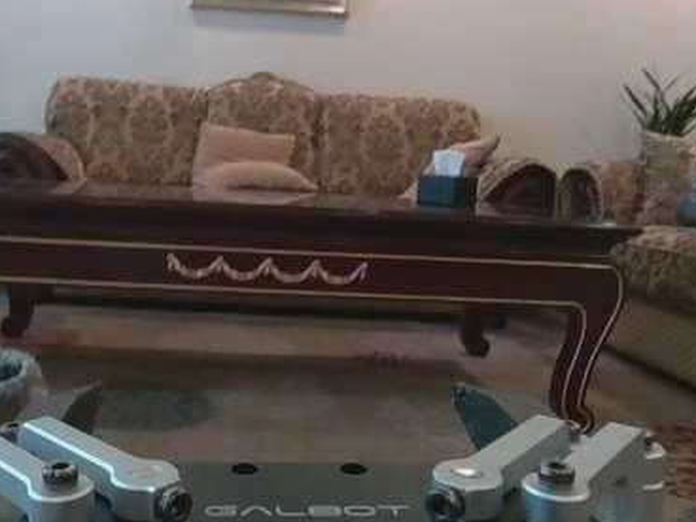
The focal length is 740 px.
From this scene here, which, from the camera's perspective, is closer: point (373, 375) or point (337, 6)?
point (373, 375)

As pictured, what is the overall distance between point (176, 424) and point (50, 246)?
1.632 feet

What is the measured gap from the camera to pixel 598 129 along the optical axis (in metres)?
4.03

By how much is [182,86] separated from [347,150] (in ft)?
2.76

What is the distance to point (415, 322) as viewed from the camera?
2.99m

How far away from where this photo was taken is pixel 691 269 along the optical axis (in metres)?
2.17

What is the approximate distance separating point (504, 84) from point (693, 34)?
1.03 m

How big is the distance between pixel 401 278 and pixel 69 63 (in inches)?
100.60

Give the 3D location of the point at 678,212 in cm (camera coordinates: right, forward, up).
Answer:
(106.5, 257.3, 16.2)

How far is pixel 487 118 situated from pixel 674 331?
6.150 feet

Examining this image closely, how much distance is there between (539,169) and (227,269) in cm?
163.1

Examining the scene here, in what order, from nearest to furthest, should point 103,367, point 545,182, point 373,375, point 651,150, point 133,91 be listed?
point 103,367
point 373,375
point 651,150
point 545,182
point 133,91

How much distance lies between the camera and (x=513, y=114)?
12.942 ft

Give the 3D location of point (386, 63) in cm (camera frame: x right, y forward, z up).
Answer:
(19.0, 380.0, 101.1)

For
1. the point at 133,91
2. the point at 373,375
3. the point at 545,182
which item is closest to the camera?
the point at 373,375

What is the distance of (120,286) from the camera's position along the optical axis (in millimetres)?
1634

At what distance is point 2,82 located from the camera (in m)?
3.48

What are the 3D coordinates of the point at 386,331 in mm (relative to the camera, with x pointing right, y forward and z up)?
(134, 2787, -258)

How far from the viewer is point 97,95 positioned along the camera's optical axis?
10.816ft

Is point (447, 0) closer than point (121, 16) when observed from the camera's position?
No

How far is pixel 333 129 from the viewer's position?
11.455 feet

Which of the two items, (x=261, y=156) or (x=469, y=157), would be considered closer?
(x=469, y=157)

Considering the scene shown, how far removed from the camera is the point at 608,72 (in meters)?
4.00
